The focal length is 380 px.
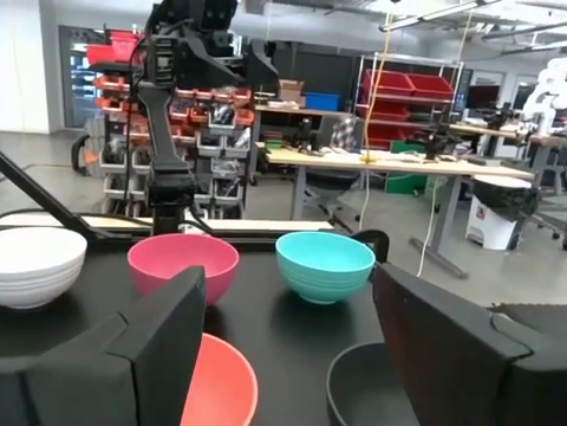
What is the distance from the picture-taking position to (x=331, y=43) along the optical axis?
203.28 inches

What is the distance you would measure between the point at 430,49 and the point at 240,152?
4.14m

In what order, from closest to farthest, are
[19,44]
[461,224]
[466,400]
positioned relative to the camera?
[466,400] < [461,224] < [19,44]

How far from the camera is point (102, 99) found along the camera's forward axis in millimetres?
2206

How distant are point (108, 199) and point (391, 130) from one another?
10.384 feet

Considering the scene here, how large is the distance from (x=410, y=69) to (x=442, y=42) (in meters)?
0.62

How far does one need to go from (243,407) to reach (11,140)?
19.565 ft

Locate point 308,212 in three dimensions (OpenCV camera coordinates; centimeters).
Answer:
(23.5, -0.6, 371.2)

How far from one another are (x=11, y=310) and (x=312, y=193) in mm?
3435

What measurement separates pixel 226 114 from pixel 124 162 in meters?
0.67

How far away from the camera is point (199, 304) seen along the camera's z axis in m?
0.09

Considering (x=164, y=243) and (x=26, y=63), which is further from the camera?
(x=26, y=63)

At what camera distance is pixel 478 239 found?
11.649 feet

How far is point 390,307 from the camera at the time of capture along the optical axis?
0.10 meters

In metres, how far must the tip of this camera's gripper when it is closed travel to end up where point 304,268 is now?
0.41

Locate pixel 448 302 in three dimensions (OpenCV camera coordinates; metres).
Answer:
(0.034, 0.019, 0.082)

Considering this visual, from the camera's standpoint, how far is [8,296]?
42.8cm

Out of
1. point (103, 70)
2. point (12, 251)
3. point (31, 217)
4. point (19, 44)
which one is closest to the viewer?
point (12, 251)

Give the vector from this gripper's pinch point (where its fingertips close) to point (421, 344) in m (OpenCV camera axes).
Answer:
(0.028, 0.009, -0.025)

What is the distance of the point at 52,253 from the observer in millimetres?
514

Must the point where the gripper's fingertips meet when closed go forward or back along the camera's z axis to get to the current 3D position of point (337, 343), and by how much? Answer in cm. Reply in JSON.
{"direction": "forward", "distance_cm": 37.5}

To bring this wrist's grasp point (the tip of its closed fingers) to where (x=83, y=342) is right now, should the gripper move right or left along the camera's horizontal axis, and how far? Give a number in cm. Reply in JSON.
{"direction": "left", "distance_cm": 3.4}

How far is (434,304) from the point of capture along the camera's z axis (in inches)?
3.17

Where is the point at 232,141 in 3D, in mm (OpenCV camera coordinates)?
(-312, -428, 2274)

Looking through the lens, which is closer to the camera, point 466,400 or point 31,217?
point 466,400

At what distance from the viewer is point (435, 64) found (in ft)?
16.55
